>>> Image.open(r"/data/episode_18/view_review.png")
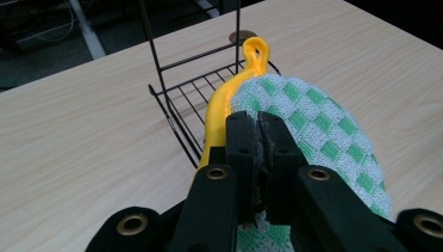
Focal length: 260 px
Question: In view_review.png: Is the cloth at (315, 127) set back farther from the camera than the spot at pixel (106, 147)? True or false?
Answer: False.

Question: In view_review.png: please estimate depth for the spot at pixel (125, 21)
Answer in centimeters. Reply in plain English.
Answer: About 173.9 centimetres.

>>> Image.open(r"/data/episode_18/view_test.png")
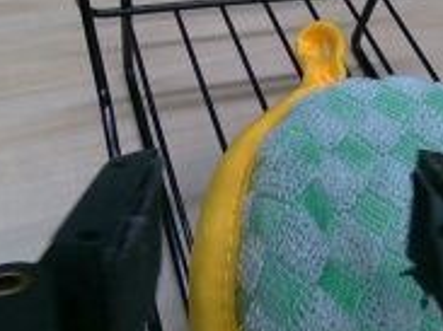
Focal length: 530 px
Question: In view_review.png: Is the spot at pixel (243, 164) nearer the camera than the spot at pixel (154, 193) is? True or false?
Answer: True.

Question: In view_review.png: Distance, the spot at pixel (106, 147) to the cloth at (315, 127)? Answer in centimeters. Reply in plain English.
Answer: Straight line: 25.4 centimetres.

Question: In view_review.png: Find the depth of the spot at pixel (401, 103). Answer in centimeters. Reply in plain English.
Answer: 33.6 centimetres from the camera.

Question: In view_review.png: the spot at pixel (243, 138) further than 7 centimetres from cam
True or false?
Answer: True.

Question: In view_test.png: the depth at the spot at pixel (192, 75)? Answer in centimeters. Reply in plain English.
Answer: Estimated at 22.3 centimetres.

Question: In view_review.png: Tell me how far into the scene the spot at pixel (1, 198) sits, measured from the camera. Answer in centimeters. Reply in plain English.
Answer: Somewhere near 27.6 centimetres.

